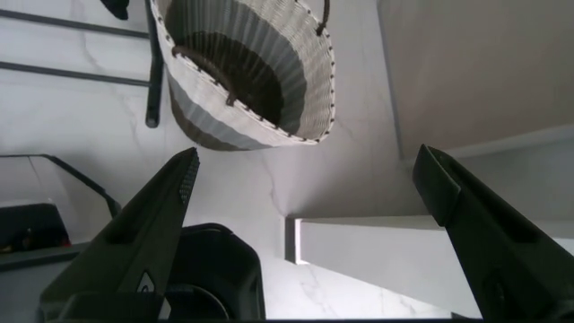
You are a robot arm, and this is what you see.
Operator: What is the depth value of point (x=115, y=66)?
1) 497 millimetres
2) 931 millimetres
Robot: 2
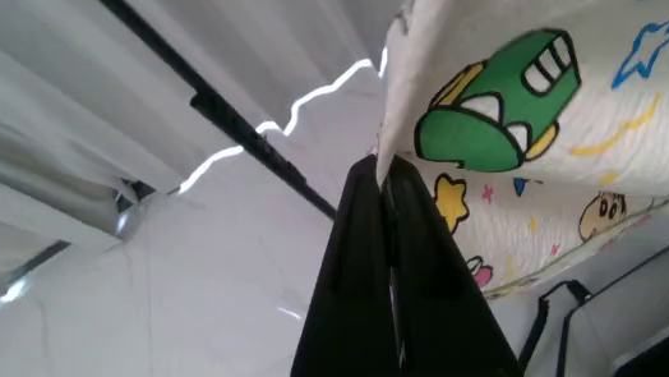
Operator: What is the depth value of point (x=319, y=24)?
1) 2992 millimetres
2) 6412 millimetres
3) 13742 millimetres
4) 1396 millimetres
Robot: 4
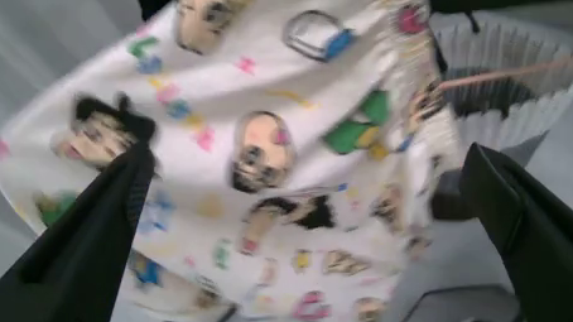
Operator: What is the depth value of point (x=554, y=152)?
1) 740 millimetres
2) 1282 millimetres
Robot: 2
